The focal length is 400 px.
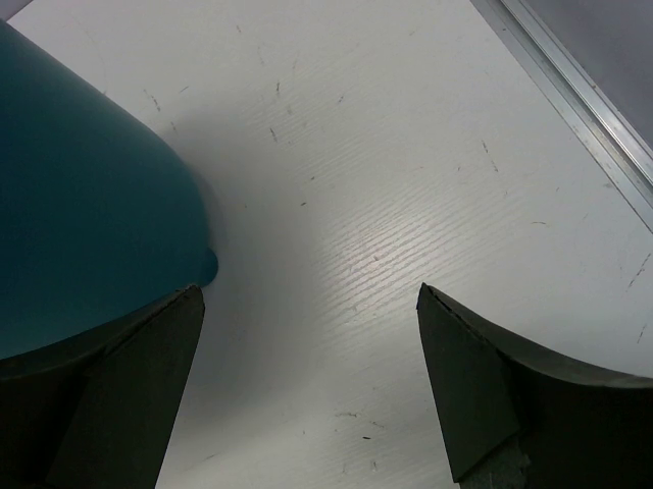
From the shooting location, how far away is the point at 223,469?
0.30 metres

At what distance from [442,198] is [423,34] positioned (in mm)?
137

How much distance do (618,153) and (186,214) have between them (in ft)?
0.98

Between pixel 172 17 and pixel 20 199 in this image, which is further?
pixel 172 17

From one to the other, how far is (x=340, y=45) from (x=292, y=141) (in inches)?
3.59

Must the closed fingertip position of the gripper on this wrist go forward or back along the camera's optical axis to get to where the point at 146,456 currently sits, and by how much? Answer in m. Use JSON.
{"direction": "back", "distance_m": 0.045}

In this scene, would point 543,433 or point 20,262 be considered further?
point 20,262

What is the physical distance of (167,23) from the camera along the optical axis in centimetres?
39.5

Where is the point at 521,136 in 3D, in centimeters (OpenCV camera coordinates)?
(13.8, -8.1, 28.0)

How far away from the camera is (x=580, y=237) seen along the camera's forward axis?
258mm

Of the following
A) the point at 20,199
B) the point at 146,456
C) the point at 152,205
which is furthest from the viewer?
the point at 152,205

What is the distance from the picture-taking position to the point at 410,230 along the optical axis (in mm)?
291

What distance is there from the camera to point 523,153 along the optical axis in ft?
0.91

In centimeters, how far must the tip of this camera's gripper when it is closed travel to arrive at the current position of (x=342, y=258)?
15.4

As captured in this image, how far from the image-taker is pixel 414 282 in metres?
0.28

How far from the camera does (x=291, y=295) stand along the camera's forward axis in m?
0.31

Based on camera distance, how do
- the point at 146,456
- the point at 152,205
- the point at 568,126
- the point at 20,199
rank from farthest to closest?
the point at 568,126
the point at 152,205
the point at 20,199
the point at 146,456

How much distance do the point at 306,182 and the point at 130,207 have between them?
0.455ft

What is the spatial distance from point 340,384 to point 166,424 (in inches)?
7.23

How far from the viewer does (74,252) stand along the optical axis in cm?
19.2

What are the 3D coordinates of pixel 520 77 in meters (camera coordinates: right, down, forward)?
(0.140, -0.125, 0.286)

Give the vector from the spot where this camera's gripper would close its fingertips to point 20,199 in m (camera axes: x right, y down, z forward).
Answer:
(-0.119, -0.038, 0.013)

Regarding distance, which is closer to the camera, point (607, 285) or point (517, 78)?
point (607, 285)

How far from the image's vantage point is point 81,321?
0.705ft

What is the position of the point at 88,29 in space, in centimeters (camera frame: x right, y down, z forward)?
(-25.8, -24.0, 42.6)

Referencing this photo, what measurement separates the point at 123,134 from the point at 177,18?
22.9 cm

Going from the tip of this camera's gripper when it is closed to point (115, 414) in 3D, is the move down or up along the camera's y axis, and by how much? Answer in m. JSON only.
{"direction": "down", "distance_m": 0.020}
